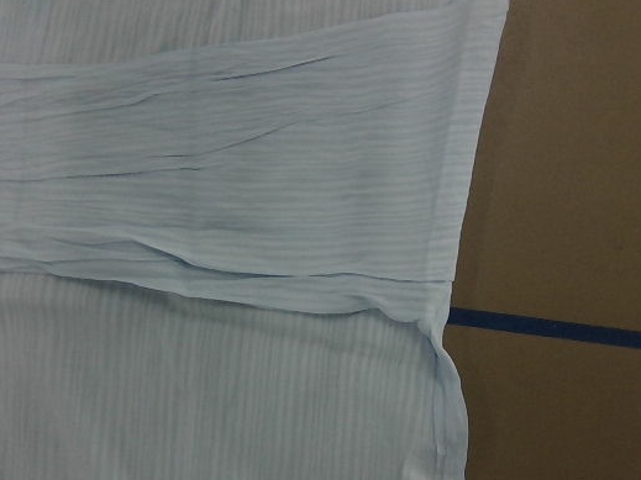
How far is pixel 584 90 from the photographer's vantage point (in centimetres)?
33.4

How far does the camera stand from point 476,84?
1.065 feet

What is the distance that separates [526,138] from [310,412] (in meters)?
0.200

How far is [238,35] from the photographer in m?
0.333

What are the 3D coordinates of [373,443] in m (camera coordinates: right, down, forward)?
(0.029, 0.113, 0.311)

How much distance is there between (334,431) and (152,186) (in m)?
0.168

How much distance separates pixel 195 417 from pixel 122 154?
0.151m

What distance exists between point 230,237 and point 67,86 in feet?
0.409

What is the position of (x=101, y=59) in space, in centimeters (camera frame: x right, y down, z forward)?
(-12.3, -10.2, 33.0)

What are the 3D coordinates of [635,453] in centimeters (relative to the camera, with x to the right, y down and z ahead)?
(17.9, 12.1, 31.4)

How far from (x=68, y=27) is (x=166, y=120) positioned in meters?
0.077

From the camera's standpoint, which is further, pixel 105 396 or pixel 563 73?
pixel 563 73

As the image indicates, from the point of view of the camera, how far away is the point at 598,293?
1.058ft

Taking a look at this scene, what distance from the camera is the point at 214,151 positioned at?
32.4 cm

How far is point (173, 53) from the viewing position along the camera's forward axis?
0.331 metres

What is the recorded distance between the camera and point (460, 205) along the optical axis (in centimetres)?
31.9

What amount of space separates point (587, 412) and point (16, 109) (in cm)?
36.1

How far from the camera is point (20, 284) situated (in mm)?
312

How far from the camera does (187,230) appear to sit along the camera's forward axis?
1.037 feet
